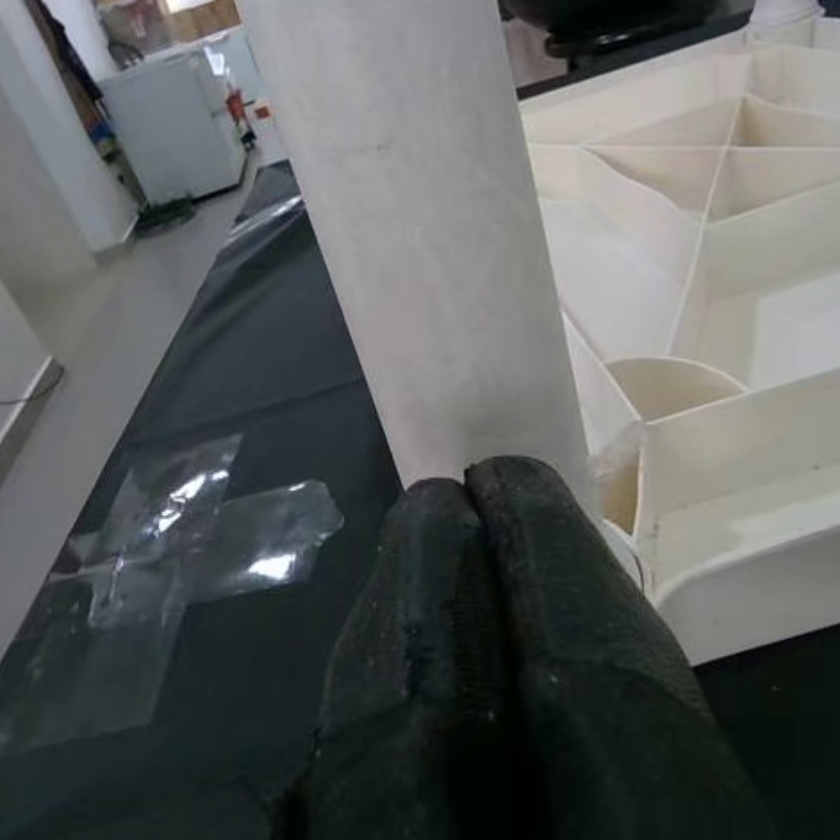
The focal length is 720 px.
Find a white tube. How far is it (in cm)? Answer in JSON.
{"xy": [395, 98], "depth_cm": 8.9}
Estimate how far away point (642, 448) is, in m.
0.17
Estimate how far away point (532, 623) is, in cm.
6.5
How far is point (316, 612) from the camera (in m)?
0.23
